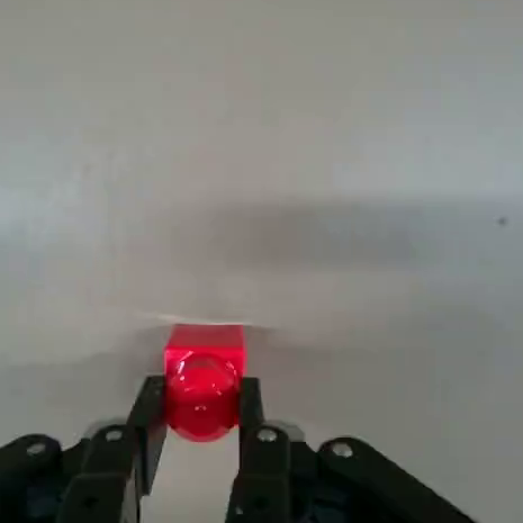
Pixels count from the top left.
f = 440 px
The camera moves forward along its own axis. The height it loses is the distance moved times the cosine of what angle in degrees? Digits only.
9

